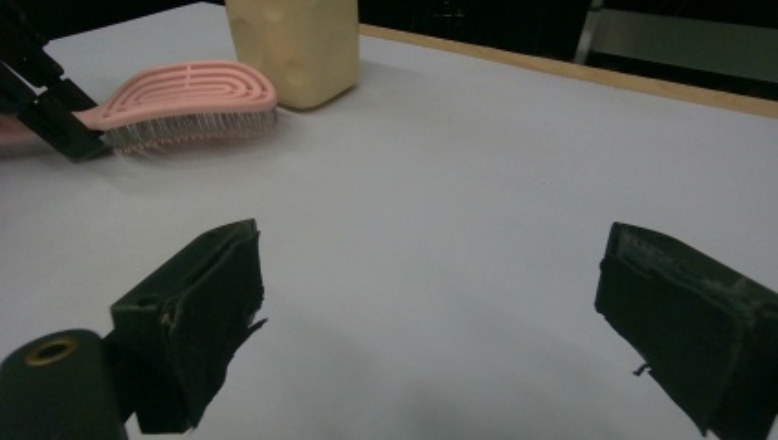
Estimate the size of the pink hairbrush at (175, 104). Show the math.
True size ~ 12.9 cm
Endpoints: (78, 117), (274, 91)
Size in the image = sqrt((274 - 78)**2 + (117 - 91)**2) = 198 px
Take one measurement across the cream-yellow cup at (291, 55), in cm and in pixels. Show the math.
True size ~ 9.8 cm
Endpoints: (237, 55), (358, 55)
Size in the image = 358 - 237 = 121 px
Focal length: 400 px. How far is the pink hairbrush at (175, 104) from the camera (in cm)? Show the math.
Depth = focal length * true size / size in the image = 400 * 12.9 / 198 = 26.1 cm
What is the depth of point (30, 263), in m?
0.207
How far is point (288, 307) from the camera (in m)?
0.184
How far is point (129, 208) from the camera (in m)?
0.240
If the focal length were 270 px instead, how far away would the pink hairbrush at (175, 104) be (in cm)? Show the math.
Depth = focal length * true size / size in the image = 270 * 12.9 / 198 = 17.6 cm
